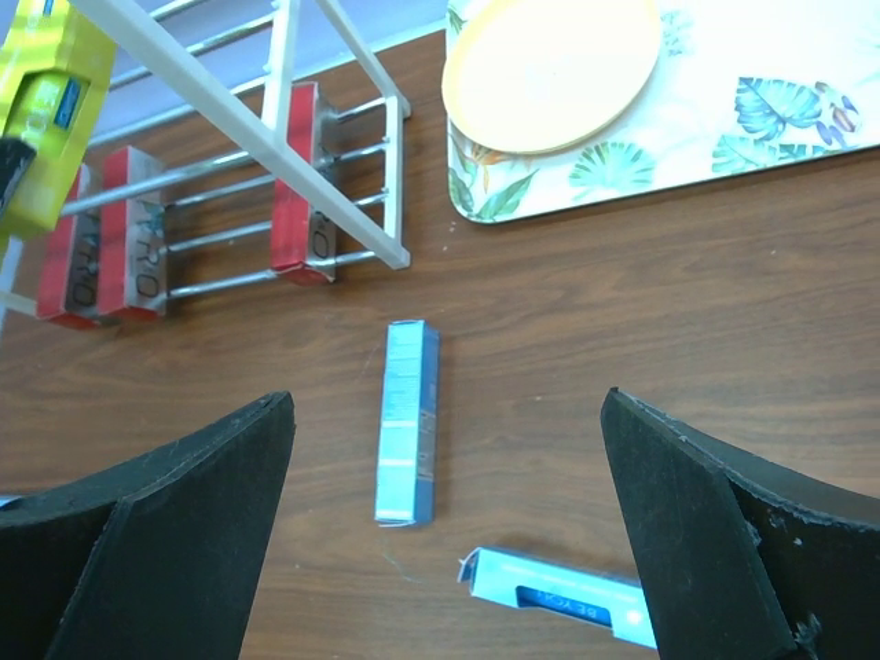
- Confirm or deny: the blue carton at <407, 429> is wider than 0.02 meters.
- yep
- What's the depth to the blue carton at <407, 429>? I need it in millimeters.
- That's 422 millimeters.
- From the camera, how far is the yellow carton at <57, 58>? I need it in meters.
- It's 0.312 meters away.
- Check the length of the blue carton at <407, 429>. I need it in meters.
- It measures roughly 0.160 meters.
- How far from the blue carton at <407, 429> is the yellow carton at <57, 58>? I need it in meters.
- Estimated: 0.325 meters.
